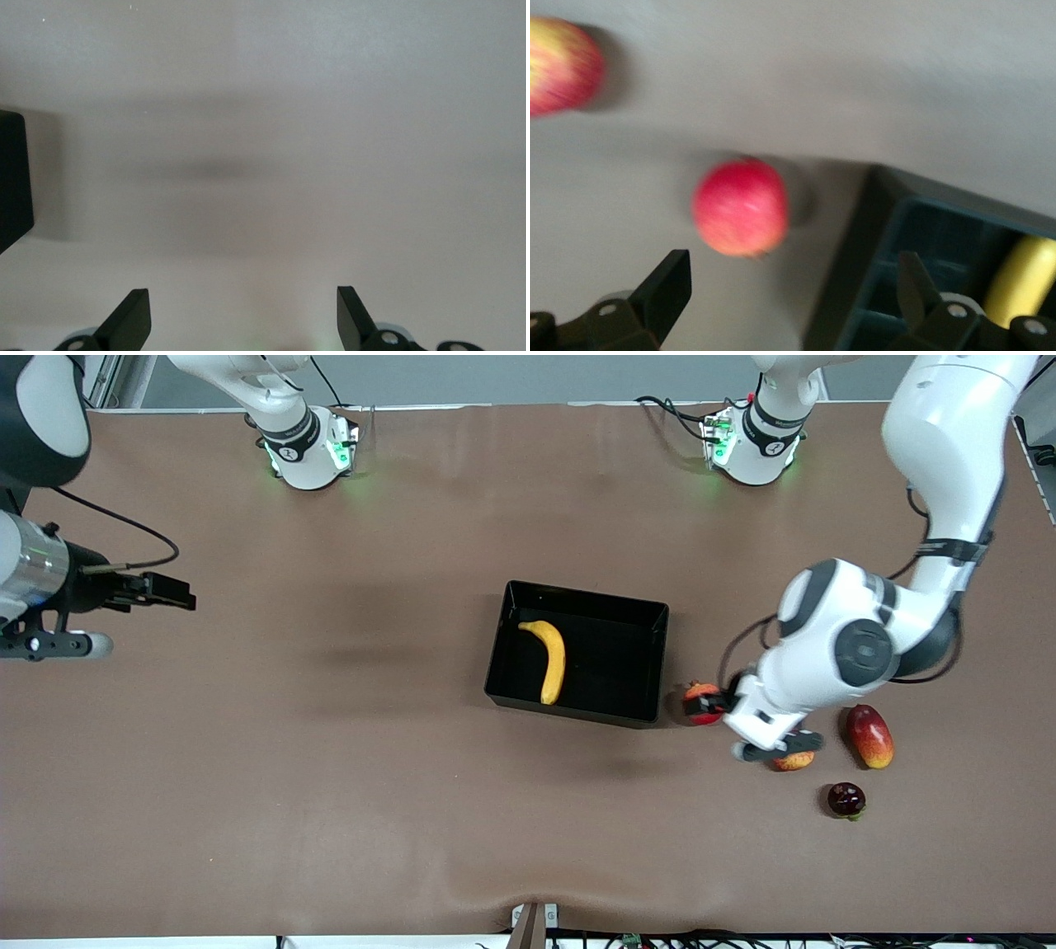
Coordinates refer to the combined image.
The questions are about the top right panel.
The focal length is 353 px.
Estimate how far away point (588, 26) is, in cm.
28.4
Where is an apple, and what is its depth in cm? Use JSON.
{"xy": [556, 64], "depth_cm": 23.4}
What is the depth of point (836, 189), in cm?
33.9
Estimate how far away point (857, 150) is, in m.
0.332
